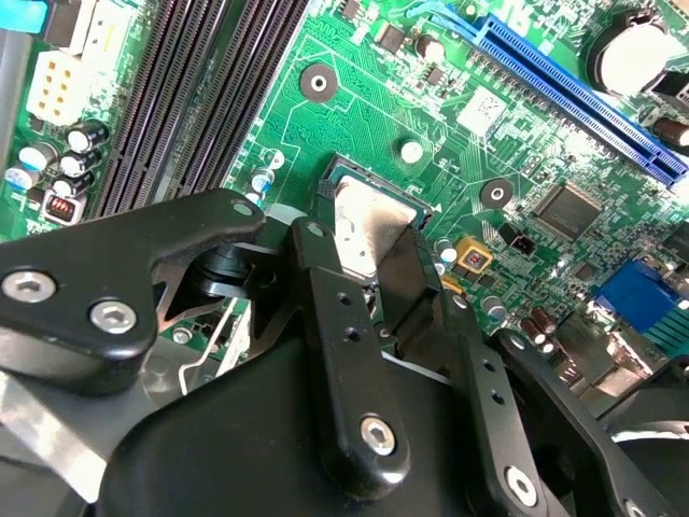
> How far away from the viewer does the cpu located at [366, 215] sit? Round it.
15 cm
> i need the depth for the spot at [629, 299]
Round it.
17 cm
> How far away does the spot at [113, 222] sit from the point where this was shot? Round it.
8 cm
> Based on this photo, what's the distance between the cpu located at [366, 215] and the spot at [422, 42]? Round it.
6 cm
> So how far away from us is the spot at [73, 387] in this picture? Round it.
6 cm
